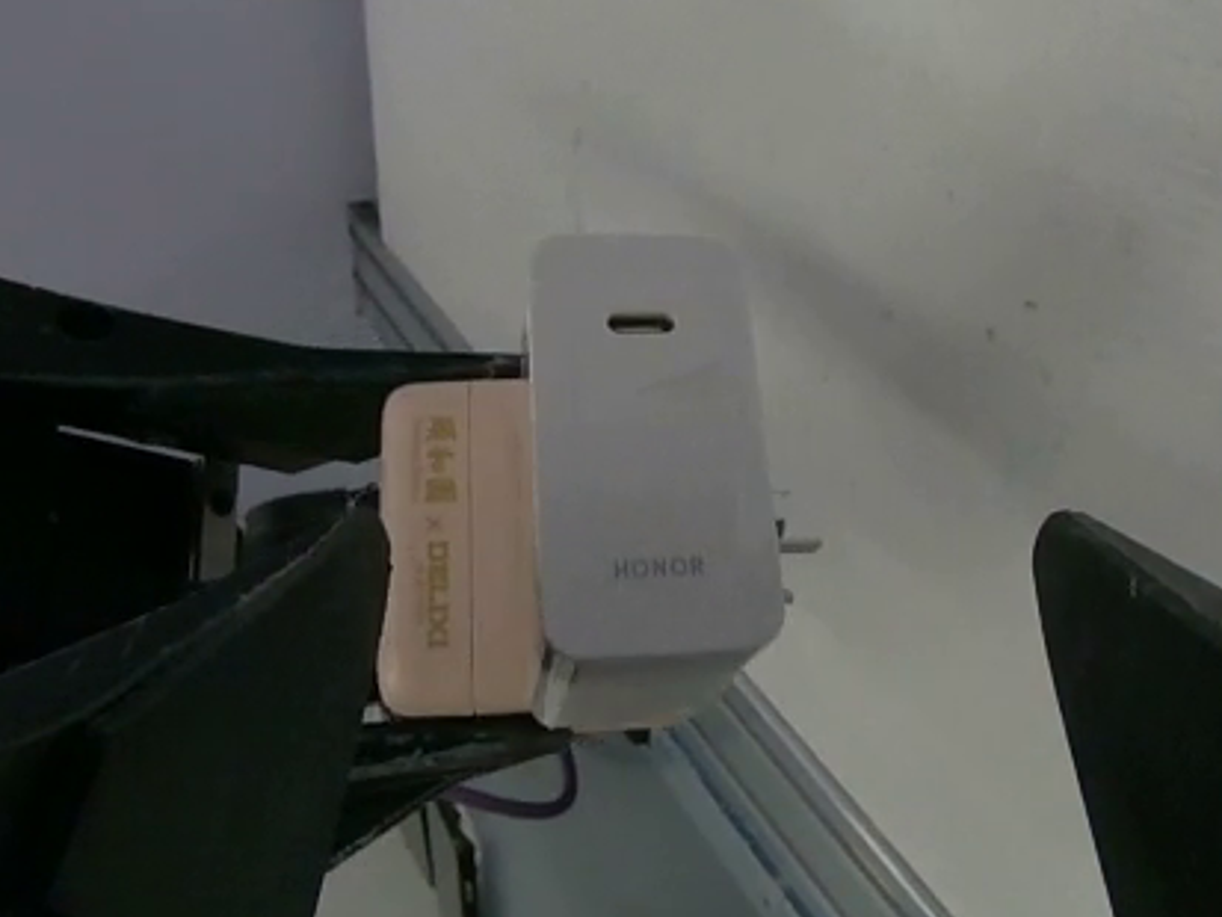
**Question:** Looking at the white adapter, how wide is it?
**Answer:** 0.027m

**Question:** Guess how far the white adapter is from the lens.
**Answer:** 0.135m

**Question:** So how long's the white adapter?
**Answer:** 0.064m

